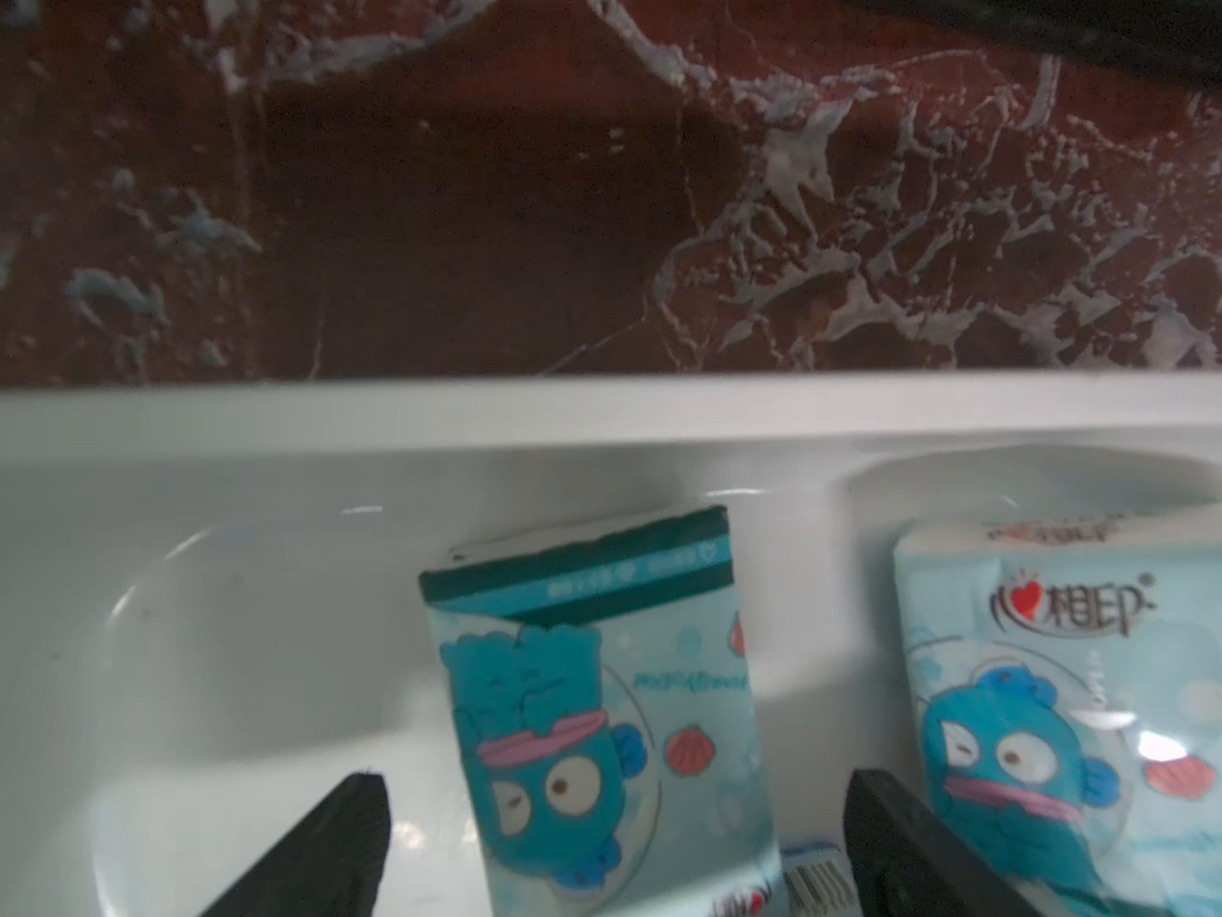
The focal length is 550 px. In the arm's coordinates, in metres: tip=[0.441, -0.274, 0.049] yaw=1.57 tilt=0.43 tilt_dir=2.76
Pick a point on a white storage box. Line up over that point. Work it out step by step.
White storage box: pixel (132, 635)
Spot straight below the gripper: (616, 794)
Gap right in the image: about -0.089 m
Gap up in the image: about 0.024 m
Image right, in the arm's axes = (cos(yaw), sin(yaw)) = (cos(1.57), sin(1.57)) = (0.001, 1.000)
Image up, in the arm's axes = (-sin(yaw), cos(yaw)) = (-1.000, 0.001)
Move = gap right * image right + gap up * image up = -0.089 * (0.001, 1.000) + 0.024 * (-1.000, 0.001) = (-0.024, -0.089) m
Target = tip + move = (0.441, -0.274) + (-0.024, -0.089) = (0.417, -0.363) m
Length of the move = sqrt((-0.024)^2 + (-0.089)^2) = 0.092 m
Lined up before the move (within 0.02 m)? 0.092 >= 0.02, so no
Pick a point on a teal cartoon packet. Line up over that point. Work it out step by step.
Teal cartoon packet: pixel (587, 635)
Spot straight below the gripper: (616, 794)
Gap right in the image: about -0.005 m
Gap up in the image: about 0.028 m
Image right, in the arm's axes = (cos(yaw), sin(yaw)) = (cos(1.57), sin(1.57)) = (0.001, 1.000)
Image up, in the arm's axes = (-sin(yaw), cos(yaw)) = (-1.000, 0.001)
Move = gap right * image right + gap up * image up = -0.005 * (0.001, 1.000) + 0.028 * (-1.000, 0.001) = (-0.028, -0.005) m
Target = tip + move = (0.441, -0.274) + (-0.028, -0.005) = (0.413, -0.279) m
Length of the move = sqrt((-0.028)^2 + (-0.005)^2) = 0.028 m
Lined up before the move (within 0.02 m)? 0.028 >= 0.02, so no
